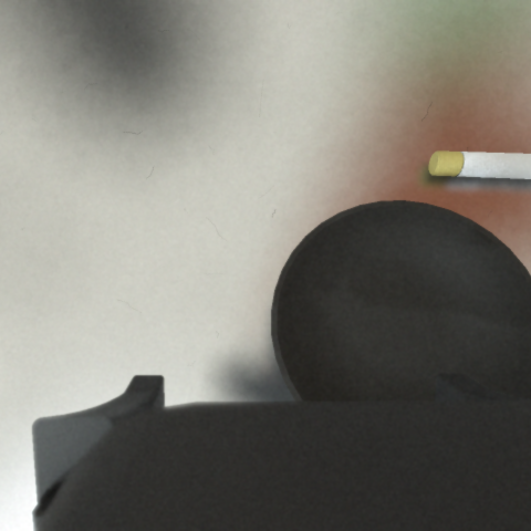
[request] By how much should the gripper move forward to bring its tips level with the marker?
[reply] Around 3.8 in forward.
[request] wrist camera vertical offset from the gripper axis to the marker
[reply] 3.4 in up in the tool frame.
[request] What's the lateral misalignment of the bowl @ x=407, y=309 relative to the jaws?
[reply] Approximately 3.1 in to the right.
